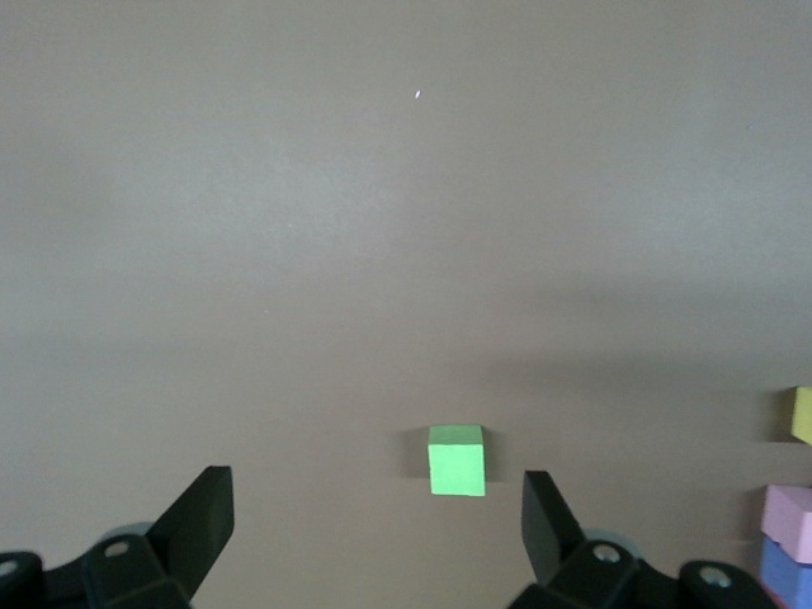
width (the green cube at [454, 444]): 60 mm
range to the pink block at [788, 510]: 548 mm
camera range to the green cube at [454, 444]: 540 mm
